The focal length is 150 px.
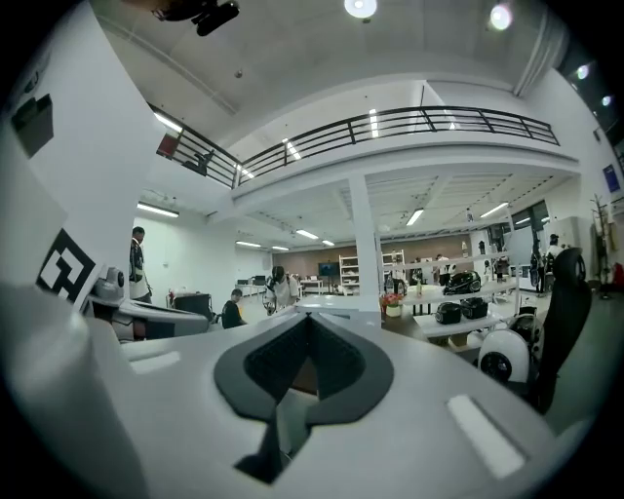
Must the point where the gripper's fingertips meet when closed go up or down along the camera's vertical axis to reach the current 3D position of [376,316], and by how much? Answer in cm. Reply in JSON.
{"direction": "down", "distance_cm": 23.8}

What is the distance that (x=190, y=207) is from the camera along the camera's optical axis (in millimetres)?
2708

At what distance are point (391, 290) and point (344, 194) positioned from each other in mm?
1921

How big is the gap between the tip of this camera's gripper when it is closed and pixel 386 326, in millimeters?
1046

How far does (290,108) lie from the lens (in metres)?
2.553

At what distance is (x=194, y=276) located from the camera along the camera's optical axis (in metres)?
2.832

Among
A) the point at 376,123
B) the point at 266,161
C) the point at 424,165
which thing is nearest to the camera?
the point at 424,165

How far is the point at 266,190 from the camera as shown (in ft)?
7.519

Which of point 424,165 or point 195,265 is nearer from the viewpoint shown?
point 424,165

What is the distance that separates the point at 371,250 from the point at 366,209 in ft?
1.619

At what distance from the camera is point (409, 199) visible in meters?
2.786

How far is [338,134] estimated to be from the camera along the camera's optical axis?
213.6 centimetres

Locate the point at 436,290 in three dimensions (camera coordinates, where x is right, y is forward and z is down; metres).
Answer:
(1.672, 1.568, 0.620)

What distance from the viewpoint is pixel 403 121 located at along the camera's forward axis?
5.605 ft

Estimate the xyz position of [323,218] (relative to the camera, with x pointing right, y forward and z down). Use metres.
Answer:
(0.339, 4.005, -0.711)

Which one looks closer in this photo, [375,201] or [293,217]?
[375,201]

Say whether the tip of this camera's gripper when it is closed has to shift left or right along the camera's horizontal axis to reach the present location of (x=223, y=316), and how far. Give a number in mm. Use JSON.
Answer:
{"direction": "left", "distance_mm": 1417}

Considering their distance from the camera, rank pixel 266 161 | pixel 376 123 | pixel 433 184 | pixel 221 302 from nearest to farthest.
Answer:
pixel 376 123
pixel 433 184
pixel 266 161
pixel 221 302

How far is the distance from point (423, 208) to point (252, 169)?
381.6 cm

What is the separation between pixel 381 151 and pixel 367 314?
1884mm

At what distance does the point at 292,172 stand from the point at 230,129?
9.970ft

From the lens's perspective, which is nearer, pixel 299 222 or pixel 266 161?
pixel 266 161

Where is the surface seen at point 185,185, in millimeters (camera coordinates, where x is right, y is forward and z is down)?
(-2026, 1867, -955)

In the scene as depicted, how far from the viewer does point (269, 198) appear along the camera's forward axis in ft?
7.367

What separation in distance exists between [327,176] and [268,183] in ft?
3.201

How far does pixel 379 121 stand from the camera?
5.941ft

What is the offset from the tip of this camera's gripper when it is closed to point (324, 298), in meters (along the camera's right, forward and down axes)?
(0.087, 0.748, 0.274)
